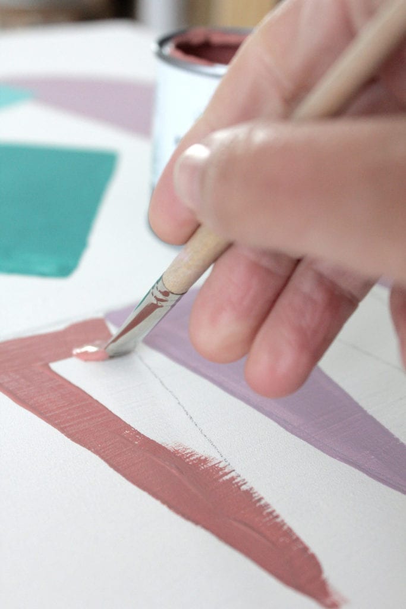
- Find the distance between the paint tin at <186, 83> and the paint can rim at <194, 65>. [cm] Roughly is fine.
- As the crow flies, the paint tin at <186, 83> to the paint can rim at <194, 65> is 1 cm.
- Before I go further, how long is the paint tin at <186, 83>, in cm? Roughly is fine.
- A ruler laid along the paint tin at <186, 83> would read about 8 cm.
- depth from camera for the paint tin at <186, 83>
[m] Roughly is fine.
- The z-distance from the camera to the paint tin at <186, 83> is 0.46 m.
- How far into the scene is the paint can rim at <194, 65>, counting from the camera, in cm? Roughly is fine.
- From the viewpoint of this photo, the paint can rim at <194, 65> is 45 cm away.
